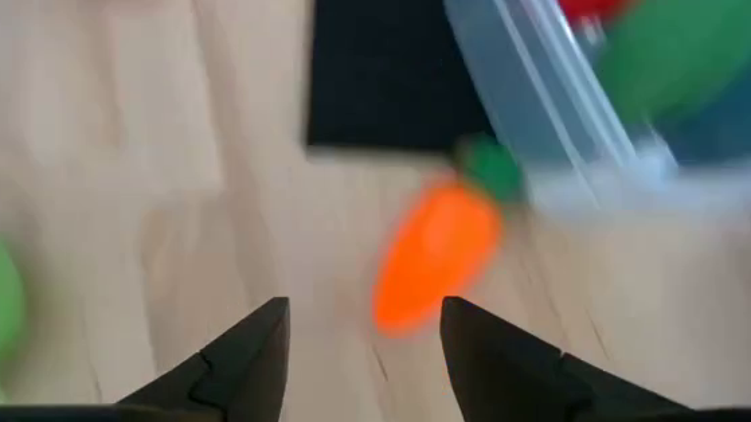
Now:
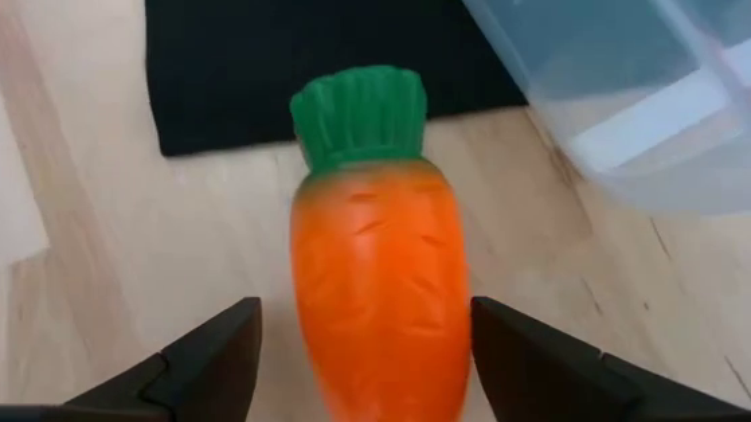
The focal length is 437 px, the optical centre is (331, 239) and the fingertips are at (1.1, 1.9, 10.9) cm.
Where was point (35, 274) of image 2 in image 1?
[215, 211]
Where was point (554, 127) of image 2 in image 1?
[527, 180]
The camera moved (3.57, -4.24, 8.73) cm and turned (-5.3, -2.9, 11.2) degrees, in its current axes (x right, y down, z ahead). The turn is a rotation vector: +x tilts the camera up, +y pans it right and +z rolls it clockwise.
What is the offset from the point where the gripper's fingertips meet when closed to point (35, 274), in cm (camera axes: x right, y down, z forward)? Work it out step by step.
In image 1: (215, 211)
Lens distortion: small
Without the rotation = (215, 211) rotated by (5.3, 2.9, -11.2) degrees = (230, 192)
Disparity in x = 230 - 35 = 195 px
Pixels from centre = 230 - 331 = -101 px
Depth = (focal length * move right - pixels from centre * move ahead) / disparity = (437 * 3.57 - (-101) * 8.73) / 195 = (1560.09 - (-881.73)) / 195 = 2441.82 / 195 = 12.5 cm
Right of the camera = (x - centre x) * depth / focal length = (35 - 331) * 12.5 / 437 = -8.5 cm
Down from the camera = (y - centre y) * depth / focal length = (274 - 239) * 12.5 / 437 = 1.0 cm
Offset = (right, down, depth) - fingertips = (-8.5, 1.0, 12.5) - (1.1, 1.9, 10.9) = (-9.6, -0.9, 1.6) cm
Is that point where the fingertips would close? no
